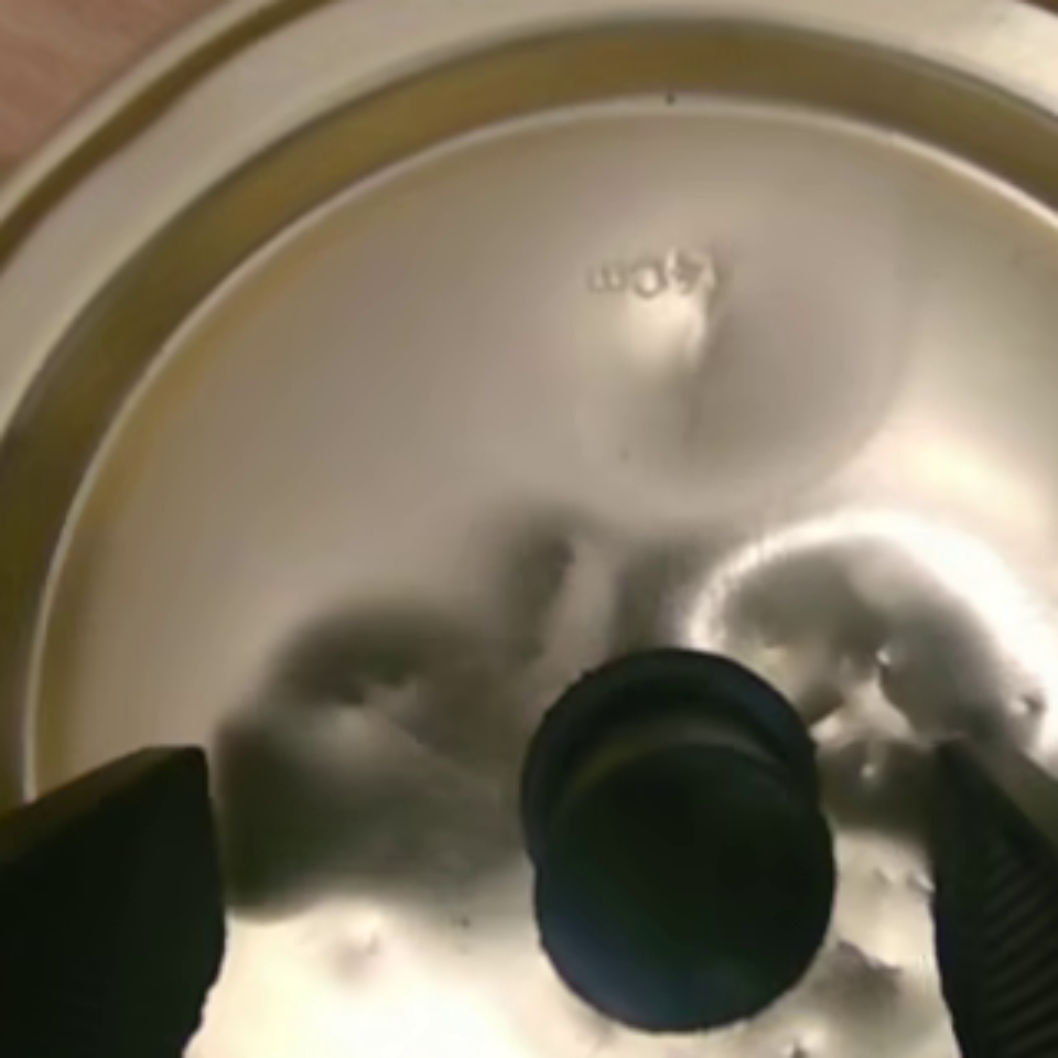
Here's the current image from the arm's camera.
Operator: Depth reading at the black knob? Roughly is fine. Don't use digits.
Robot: eleven centimetres
